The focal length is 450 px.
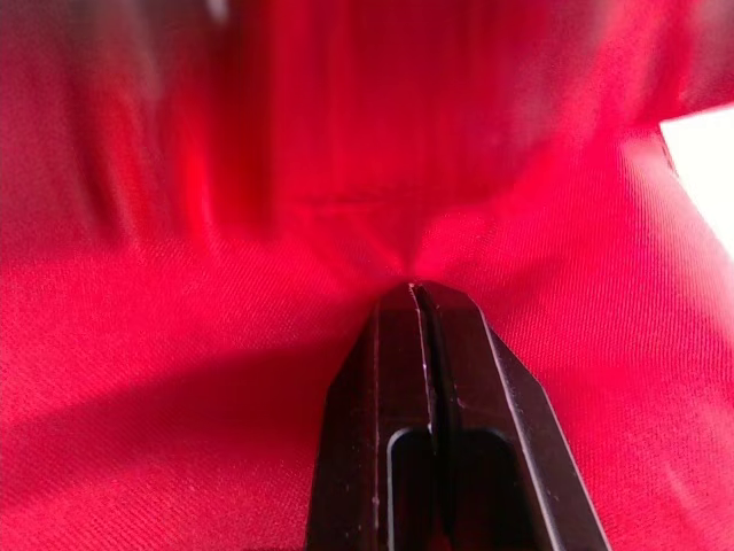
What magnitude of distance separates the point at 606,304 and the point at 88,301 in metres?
0.107

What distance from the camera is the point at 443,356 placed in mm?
67

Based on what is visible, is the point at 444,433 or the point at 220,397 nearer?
the point at 444,433

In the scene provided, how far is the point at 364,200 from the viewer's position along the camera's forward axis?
9.6 centimetres

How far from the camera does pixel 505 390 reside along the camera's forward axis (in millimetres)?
62

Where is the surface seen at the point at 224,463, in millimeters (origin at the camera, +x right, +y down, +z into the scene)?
(-25, 33, 78)

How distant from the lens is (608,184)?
0.335 ft

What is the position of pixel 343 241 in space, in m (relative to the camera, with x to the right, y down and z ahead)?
(-0.005, -0.007, 0.096)

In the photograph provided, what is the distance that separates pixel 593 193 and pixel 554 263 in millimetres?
20

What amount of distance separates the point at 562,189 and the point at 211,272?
0.080 meters

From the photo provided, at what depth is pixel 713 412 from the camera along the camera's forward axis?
8.4 centimetres

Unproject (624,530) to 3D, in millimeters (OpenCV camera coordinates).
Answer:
(44, 44, 74)

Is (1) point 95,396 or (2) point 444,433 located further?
(1) point 95,396

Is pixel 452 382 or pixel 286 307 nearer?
pixel 452 382

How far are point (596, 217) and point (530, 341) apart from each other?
3.4 cm

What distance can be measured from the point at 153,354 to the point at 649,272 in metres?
0.106

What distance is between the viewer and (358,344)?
0.233 feet

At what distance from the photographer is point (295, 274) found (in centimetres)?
9.4

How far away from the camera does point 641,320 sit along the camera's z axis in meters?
0.092

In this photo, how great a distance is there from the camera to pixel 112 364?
85 mm

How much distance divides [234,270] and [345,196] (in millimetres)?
28
